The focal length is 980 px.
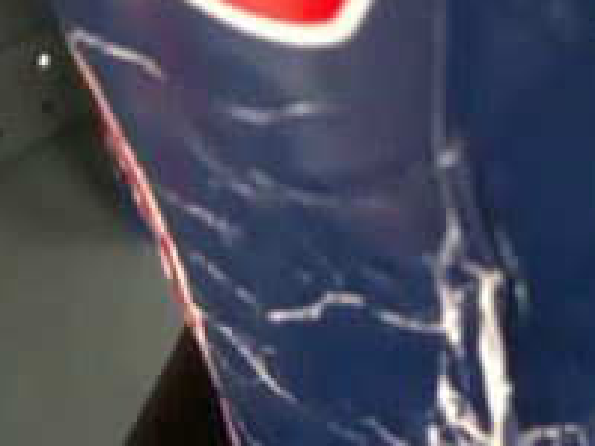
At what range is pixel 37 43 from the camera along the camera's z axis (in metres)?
0.387

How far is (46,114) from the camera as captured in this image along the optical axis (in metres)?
0.412

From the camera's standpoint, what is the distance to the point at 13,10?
37.1 cm

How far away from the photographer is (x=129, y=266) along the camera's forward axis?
38.3cm

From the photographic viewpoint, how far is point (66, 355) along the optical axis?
0.353 metres
